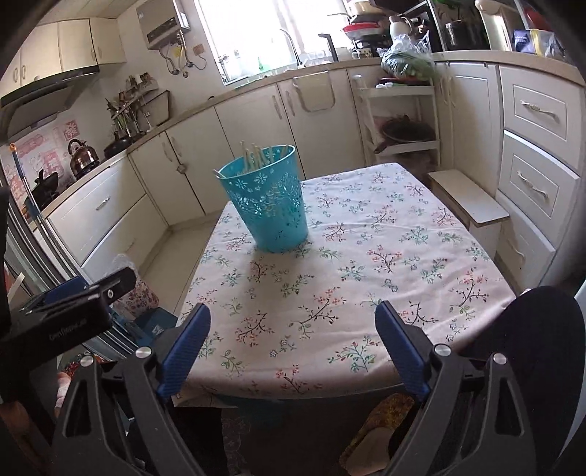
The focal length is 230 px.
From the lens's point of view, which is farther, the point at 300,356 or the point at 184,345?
the point at 300,356

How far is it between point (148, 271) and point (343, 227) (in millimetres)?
1426

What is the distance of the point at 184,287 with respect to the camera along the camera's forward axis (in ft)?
3.534

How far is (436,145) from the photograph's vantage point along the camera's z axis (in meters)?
0.854

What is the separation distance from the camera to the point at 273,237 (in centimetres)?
37.6

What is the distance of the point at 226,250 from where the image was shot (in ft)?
1.470

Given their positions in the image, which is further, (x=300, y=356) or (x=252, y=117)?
(x=252, y=117)

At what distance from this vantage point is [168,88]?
1.308 meters

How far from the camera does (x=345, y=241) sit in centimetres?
37.3

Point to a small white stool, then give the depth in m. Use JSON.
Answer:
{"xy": [469, 201], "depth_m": 0.589}

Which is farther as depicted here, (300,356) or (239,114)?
(239,114)

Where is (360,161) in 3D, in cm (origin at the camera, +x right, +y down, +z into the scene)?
(38.9, -49.0, 120.0)

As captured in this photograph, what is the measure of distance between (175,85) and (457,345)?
83.93 inches

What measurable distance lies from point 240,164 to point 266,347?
0.315 m

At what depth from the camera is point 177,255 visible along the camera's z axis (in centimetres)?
134.8

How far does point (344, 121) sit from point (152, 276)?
147.7 cm

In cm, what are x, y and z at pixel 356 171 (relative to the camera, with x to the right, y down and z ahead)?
(16.7, -19.8, 56.1)

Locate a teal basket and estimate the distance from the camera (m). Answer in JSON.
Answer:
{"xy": [267, 205], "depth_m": 0.332}

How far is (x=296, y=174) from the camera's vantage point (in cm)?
34.4

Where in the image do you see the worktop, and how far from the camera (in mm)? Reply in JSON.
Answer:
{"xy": [367, 256], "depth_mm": 332}
